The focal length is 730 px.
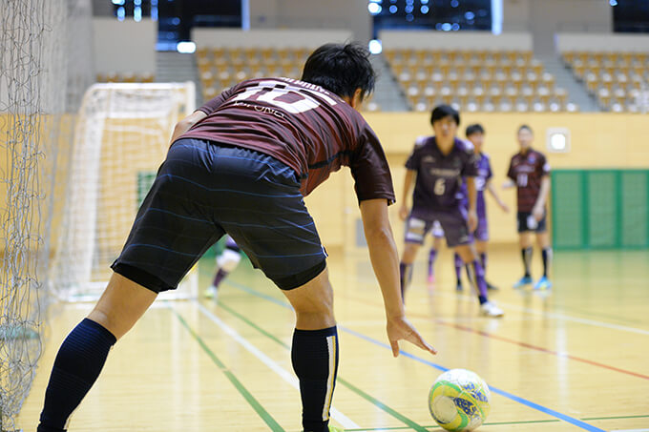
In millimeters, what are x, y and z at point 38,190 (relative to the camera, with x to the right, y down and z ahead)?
(-1565, -141, 4008)

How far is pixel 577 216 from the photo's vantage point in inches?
696

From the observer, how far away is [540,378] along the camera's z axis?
385cm

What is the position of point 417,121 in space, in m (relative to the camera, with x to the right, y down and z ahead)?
(2.21, -2.24, 17.38)

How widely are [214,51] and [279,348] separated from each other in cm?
1541

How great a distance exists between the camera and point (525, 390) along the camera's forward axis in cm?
356

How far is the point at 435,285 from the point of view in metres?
9.50

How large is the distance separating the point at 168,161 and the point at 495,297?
6494 mm

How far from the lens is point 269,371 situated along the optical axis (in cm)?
411

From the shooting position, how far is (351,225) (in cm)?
1697

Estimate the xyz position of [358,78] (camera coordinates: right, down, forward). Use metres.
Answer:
(0.11, -0.47, 2.48)

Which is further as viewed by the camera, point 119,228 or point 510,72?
point 510,72

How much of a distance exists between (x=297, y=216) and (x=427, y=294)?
21.2 feet

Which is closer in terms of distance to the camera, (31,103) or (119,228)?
(31,103)

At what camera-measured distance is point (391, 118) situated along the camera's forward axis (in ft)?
56.9

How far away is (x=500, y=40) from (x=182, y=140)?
1990cm

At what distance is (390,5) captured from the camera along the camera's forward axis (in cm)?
2281

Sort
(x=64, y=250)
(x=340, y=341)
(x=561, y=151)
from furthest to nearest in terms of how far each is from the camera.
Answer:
(x=561, y=151), (x=64, y=250), (x=340, y=341)

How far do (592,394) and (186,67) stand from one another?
1734 centimetres

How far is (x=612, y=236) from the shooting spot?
58.5 feet

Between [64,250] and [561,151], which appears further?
[561,151]

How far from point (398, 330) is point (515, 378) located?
1.76 meters

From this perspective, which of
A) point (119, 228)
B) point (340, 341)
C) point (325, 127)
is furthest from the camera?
point (119, 228)
